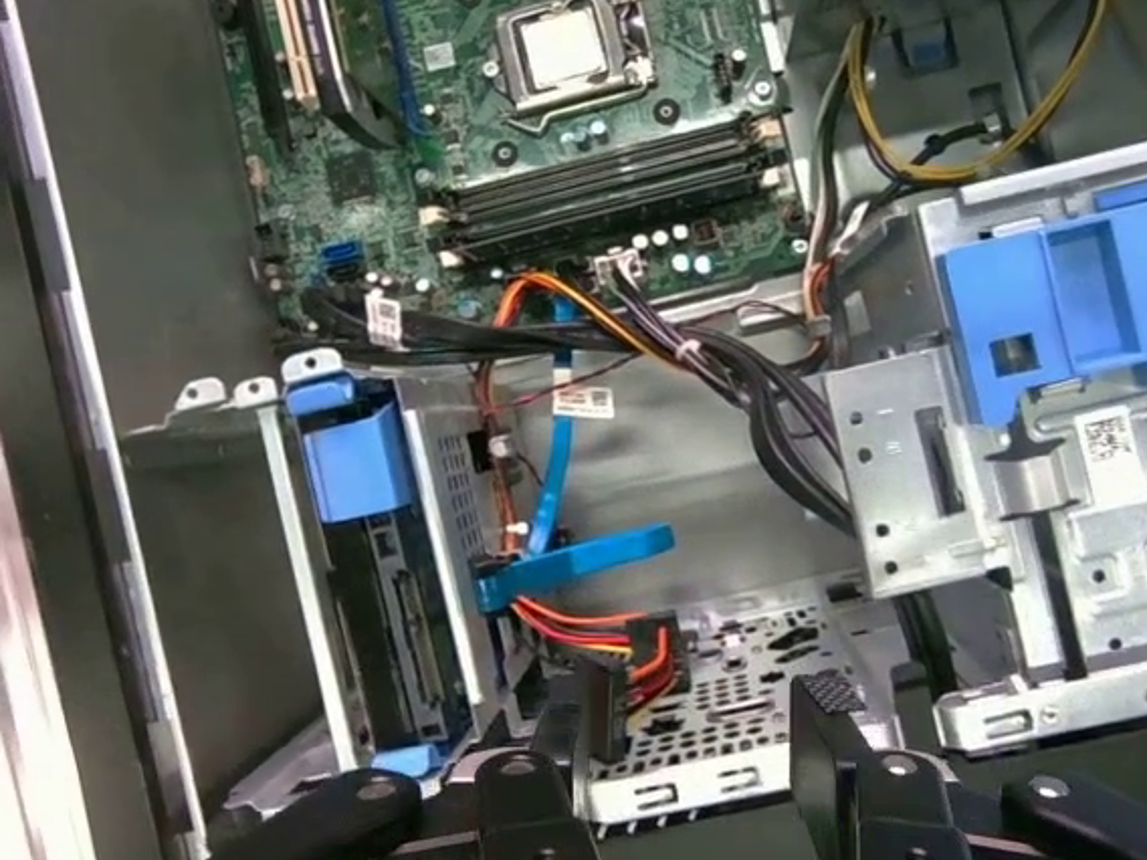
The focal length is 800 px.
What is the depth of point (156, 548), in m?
0.259
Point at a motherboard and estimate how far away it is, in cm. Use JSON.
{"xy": [487, 93], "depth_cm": 36.6}
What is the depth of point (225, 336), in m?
0.314
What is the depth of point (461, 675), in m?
0.239
